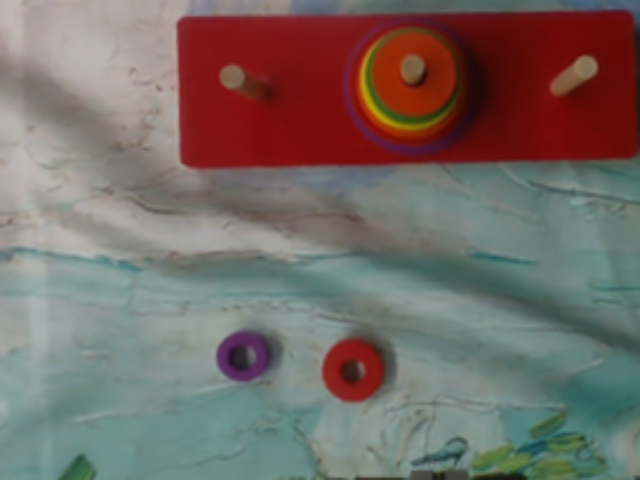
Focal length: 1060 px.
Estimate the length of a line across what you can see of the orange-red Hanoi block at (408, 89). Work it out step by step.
True size: about 17.8 cm
Edge pixels: (179, 93), (635, 86)
Size in pixels = sqrt((635 - 179)^2 + (93 - 86)^2) = 456 px
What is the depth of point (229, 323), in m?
0.420
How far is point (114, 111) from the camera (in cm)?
41.9
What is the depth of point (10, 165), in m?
0.416
